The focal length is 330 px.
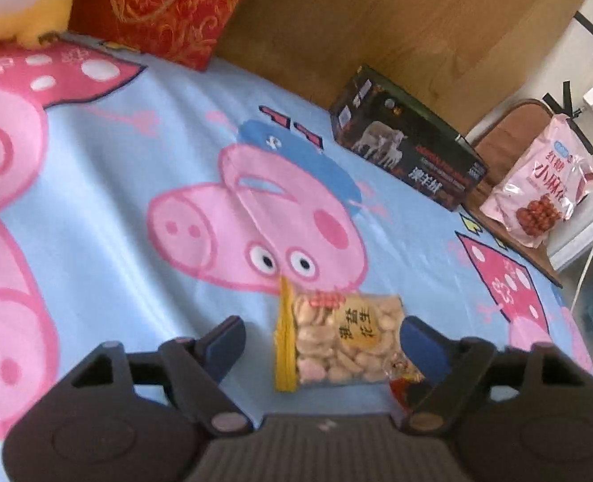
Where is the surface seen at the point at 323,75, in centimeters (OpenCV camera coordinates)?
(3.4, -23.1, 42.2)

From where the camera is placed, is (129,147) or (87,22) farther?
(87,22)

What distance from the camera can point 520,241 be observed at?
50.3 cm

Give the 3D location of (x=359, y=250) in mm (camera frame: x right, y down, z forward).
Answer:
(46, 7, 242)

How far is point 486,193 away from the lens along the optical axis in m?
0.534

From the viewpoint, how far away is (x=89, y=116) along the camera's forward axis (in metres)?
0.182

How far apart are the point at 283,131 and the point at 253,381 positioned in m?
0.237

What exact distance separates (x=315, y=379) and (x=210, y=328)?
5.4 cm

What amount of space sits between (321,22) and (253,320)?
0.390 metres

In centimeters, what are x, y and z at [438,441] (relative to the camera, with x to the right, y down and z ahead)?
(2.6, 3.9, 5.1)

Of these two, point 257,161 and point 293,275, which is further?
point 257,161

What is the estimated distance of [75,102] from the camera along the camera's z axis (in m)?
0.181

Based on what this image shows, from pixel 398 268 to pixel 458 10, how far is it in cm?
36.7

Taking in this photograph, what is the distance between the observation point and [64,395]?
5.9 cm

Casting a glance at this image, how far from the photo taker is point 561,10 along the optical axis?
0.917 feet

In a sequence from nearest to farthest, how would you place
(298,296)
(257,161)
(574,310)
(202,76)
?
(298,296) → (257,161) → (202,76) → (574,310)

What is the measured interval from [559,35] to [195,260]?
0.578 meters

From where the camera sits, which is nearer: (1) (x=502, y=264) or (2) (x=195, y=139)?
(2) (x=195, y=139)

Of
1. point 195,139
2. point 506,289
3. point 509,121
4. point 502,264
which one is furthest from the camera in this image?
point 509,121

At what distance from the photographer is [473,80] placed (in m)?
0.404

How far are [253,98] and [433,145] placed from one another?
20.9cm

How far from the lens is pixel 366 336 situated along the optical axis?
0.166m

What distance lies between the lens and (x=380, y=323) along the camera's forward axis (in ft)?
0.575
